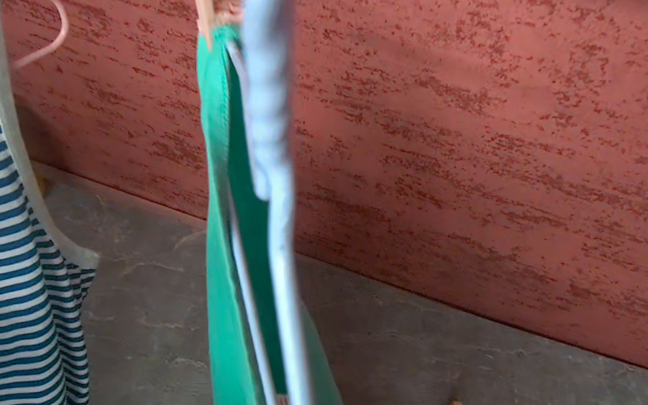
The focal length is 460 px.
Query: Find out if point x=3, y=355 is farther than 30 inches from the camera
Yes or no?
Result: no
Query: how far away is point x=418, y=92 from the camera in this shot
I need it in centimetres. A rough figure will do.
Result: 40 centimetres
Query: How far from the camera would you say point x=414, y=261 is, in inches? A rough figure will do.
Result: 23 inches
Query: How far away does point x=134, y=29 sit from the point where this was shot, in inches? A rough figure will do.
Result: 19 inches
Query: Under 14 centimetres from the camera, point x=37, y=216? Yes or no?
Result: no
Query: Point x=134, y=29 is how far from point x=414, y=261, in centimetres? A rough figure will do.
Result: 39 centimetres
